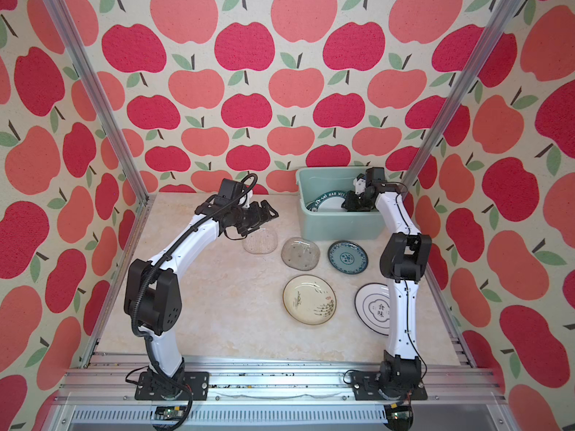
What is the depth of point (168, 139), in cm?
105.2
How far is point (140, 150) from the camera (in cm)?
108.2
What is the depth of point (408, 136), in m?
1.04
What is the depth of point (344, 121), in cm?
100.6
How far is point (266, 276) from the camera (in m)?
0.98
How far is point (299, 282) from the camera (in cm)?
93.7
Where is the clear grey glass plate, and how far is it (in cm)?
(297, 253), 104.7 cm
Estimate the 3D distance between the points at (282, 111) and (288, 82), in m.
0.10
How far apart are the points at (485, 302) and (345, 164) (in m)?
0.67
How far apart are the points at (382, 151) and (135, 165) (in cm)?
103.3
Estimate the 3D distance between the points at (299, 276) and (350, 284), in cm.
18.7
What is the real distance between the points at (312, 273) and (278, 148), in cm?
51.4
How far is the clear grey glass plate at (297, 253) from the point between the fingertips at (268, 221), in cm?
24.8
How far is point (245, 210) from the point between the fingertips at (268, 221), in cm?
12.9
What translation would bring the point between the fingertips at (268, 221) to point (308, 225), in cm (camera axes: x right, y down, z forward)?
15.7, 1.7, 13.4
